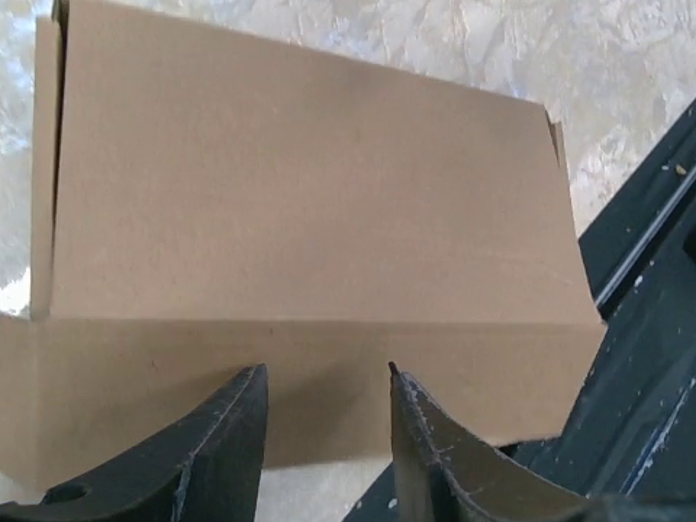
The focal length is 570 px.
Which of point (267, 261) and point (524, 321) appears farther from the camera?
point (524, 321)

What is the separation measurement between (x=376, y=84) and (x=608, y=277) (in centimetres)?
17.9

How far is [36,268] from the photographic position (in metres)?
0.131

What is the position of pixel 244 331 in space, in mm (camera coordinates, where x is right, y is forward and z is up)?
(-26, 144, -18)

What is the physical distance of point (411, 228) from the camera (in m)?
0.177

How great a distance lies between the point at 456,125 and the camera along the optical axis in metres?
0.203

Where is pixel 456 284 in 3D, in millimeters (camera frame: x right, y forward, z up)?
(34, 177, -8)

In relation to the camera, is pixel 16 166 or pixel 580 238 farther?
pixel 580 238

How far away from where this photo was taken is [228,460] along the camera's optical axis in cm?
9.9

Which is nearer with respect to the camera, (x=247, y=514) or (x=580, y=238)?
(x=247, y=514)

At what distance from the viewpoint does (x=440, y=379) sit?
6.95 inches

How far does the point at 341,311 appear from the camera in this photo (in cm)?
15.6

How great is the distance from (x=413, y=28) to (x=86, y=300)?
208 mm

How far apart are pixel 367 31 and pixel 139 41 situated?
129 mm

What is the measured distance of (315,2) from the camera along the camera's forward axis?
0.252 meters

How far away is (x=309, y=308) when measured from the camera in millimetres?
152

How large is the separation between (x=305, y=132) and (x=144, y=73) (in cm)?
4.7

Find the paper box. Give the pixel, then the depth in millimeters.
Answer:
[306, 197], 164 millimeters
